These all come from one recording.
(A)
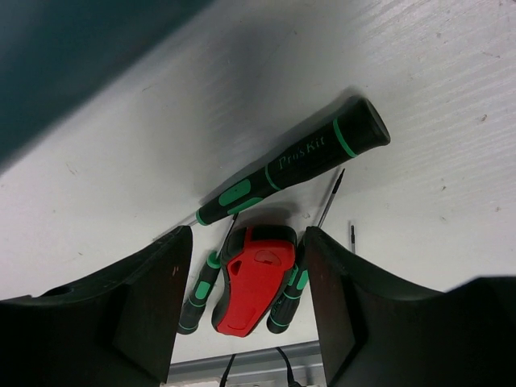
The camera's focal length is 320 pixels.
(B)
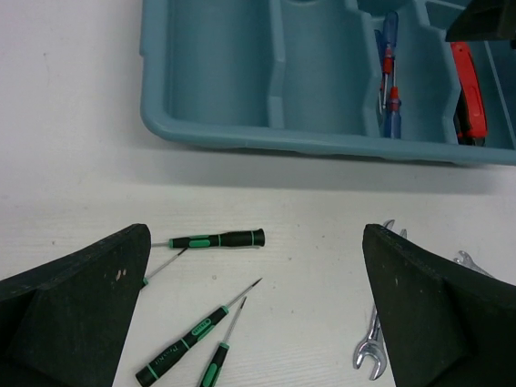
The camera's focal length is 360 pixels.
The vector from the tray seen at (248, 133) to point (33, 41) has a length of 26.4cm.
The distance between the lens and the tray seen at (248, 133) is 31.7cm.
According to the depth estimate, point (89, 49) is 39.7cm from the camera.
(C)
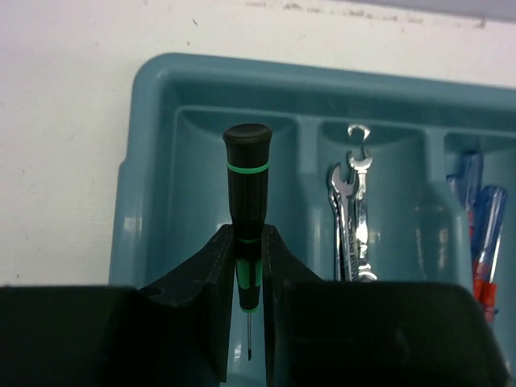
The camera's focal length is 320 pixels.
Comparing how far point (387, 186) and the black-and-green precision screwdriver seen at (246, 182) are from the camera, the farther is point (387, 186).
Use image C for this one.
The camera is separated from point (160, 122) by 23.1cm.
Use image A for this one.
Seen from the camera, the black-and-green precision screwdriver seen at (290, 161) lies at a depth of 12.6cm.
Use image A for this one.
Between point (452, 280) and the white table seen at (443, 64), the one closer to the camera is the white table seen at (443, 64).
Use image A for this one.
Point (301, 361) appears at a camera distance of 30.8cm.
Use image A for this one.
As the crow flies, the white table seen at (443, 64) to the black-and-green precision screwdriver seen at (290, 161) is 6.3cm.
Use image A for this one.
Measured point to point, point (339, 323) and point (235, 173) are 8.3cm apart.
